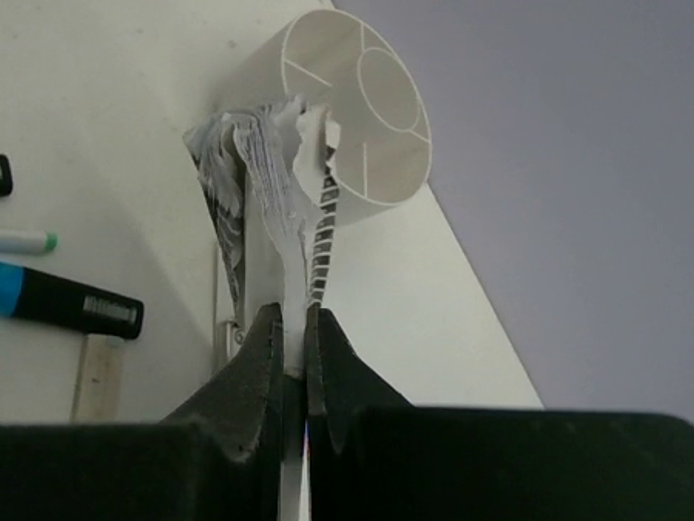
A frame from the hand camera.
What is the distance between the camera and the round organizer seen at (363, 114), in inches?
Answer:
15.3 inches
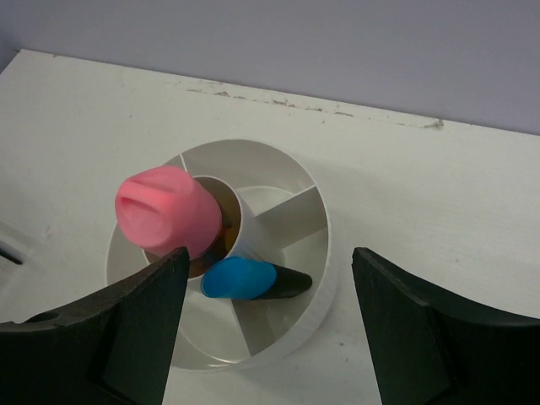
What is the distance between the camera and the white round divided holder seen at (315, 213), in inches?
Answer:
9.2 inches
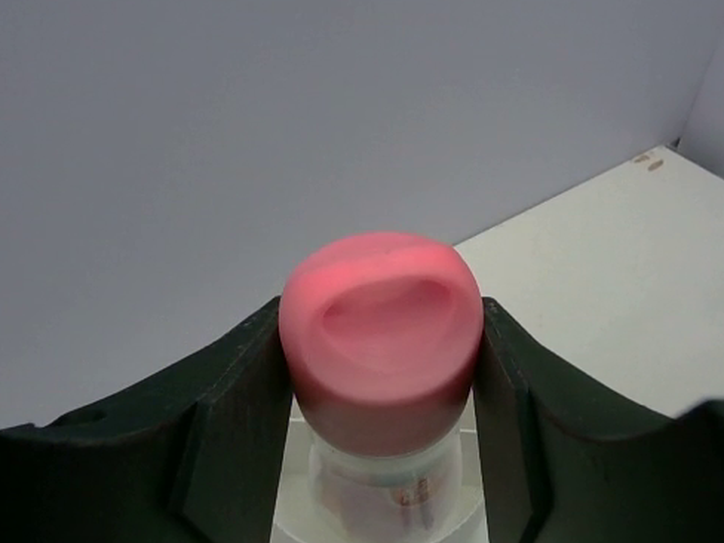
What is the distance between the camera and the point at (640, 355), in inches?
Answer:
18.7 inches
